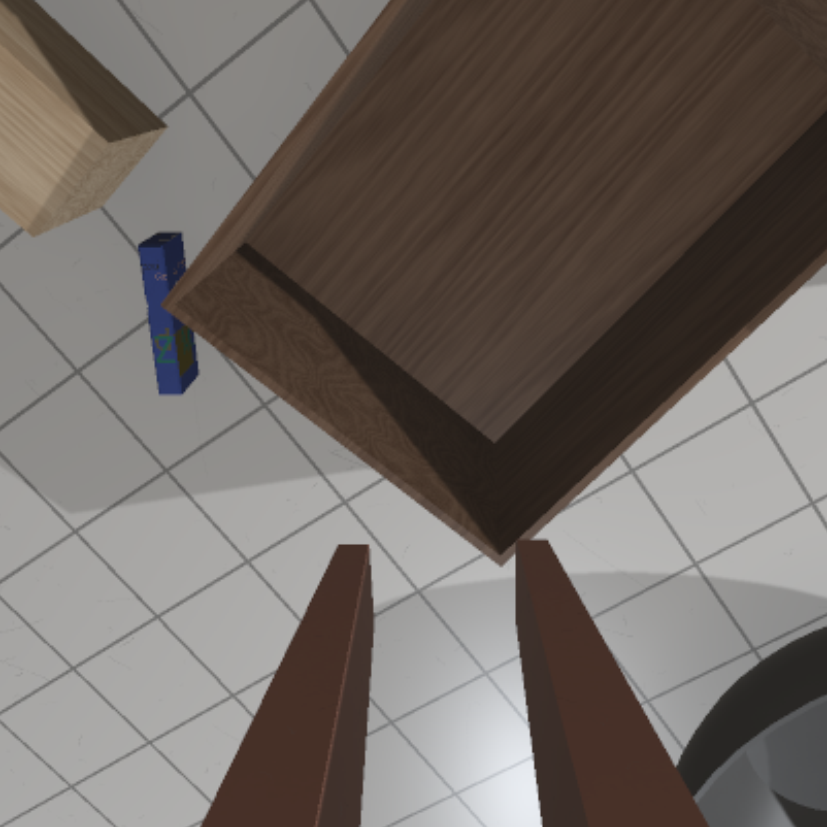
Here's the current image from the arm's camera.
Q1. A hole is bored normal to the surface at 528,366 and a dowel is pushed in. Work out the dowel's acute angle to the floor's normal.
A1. 0°.

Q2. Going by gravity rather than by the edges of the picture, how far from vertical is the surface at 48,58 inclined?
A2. 0°.

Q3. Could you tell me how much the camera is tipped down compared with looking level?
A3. 66°.

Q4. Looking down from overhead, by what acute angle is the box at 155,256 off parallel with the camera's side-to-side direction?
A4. 89°.

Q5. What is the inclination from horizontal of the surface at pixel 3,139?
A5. 0°.

